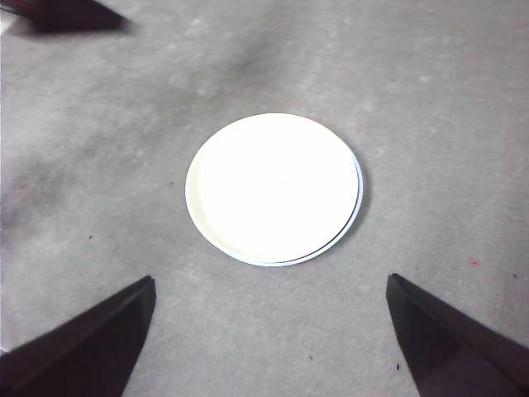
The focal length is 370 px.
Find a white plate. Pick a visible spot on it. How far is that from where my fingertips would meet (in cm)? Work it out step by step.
Where the fingertips would meet: pixel (274, 286), depth ≈ 12.3 cm
White plate: pixel (274, 181), depth ≈ 47.3 cm
Forward = object depth - fingertip depth = 47.3 - 12.3 = 35.0 cm
Right of the fingertips ≈ 0.4 cm
Down from the fingertips ≈ -5.0 cm
Total distance = √(forward² + right² + down²) = √(35.0² + 0.4² + (-5.0)²) = 35.4 cm
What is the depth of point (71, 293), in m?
0.448
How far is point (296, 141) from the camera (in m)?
0.493
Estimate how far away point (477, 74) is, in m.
0.508
